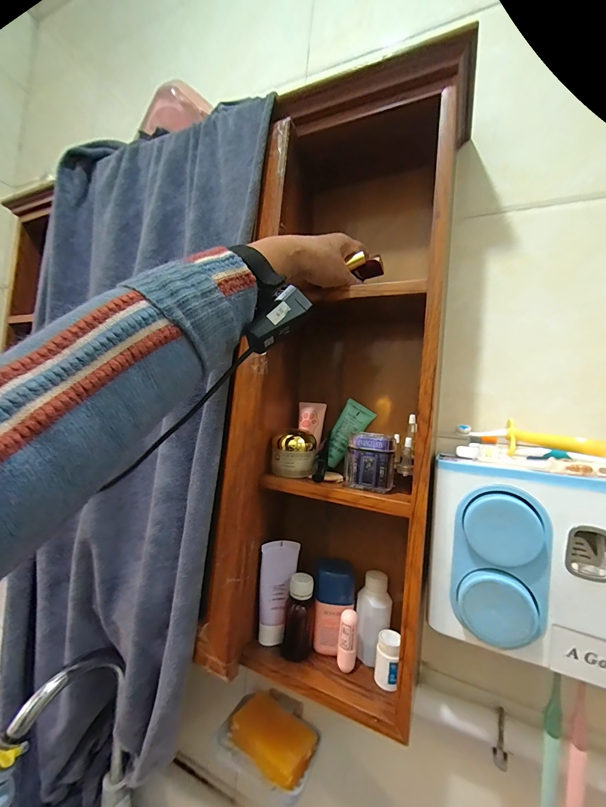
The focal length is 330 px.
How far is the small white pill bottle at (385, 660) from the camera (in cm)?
38.1
